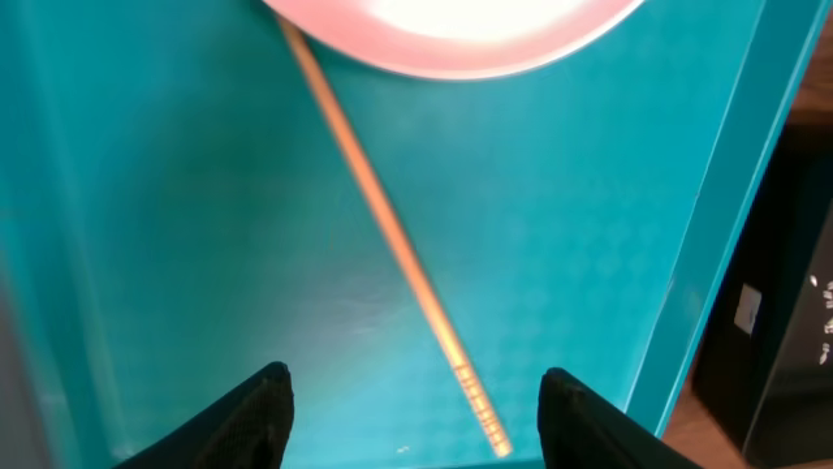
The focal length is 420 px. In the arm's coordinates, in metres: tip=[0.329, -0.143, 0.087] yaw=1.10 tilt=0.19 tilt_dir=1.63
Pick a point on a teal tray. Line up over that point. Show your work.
Teal tray: at (198, 262)
Going straight down, the gripper lands at: (379, 237)
Offset right in the picture ≈ -0.075 m
Offset up in the picture ≈ -0.007 m
Picture right, in the arm's axes = (cos(yaw), sin(yaw)) = (cos(1.10), sin(1.10)) = (0.454, 0.891)
Picture up, in the arm's axes = (-sin(yaw), cos(yaw)) = (-0.891, 0.454)
Move = offset right × picture right + offset up × picture up = -0.075 × (0.454, 0.891) + (-0.007) × (-0.891, 0.454) = (-0.028, -0.070) m
New position = tip + move = (0.329, -0.143) + (-0.028, -0.070) = (0.301, -0.213) m
Length of the move = √((-0.028)² + (-0.070)²) = 0.075 m
Lined up already (within 0.02 m)? 0.075 ≥ 0.02, so no
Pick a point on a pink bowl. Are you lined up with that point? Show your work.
Pink bowl: at (447, 39)
Going straight down, the gripper lands at: (379, 237)
Offset right in the picture ≈ 0.025 m
Offset up in the picture ≈ 0.078 m
Picture right, in the arm's axes = (cos(yaw), sin(yaw)) = (cos(1.10), sin(1.10)) = (0.454, 0.891)
Picture up, in the arm's axes = (-sin(yaw), cos(yaw)) = (-0.891, 0.454)
Move = offset right × picture right + offset up × picture up = 0.025 × (0.454, 0.891) + 0.078 × (-0.891, 0.454) = (-0.058, 0.058) m
New position = tip + move = (0.329, -0.143) + (-0.058, 0.058) = (0.271, -0.085) m
Length of the move = √((-0.058)² + 0.058²) = 0.082 m
Lined up (within 0.02 m)? 0.082 ≥ 0.02, so no
